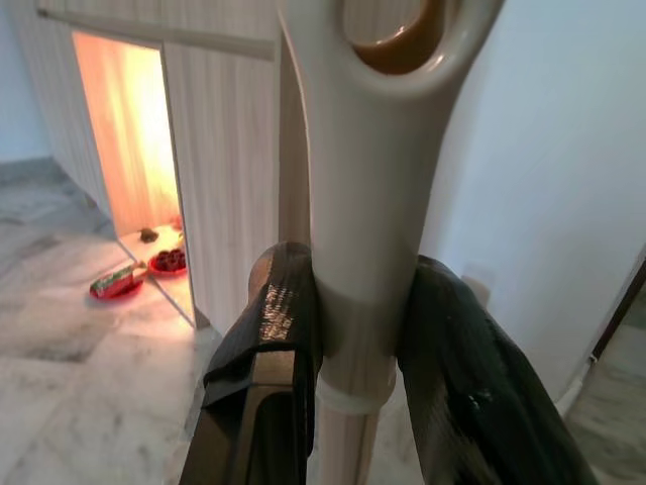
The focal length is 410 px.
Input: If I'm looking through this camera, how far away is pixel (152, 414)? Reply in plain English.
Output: 977 millimeters from the camera.
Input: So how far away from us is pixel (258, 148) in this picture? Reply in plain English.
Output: Roughly 706 millimeters from the viewpoint.
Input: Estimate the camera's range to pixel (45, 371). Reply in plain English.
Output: The depth is 1072 millimeters.
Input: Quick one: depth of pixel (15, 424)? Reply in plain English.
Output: It's roughly 938 millimeters from the lens.
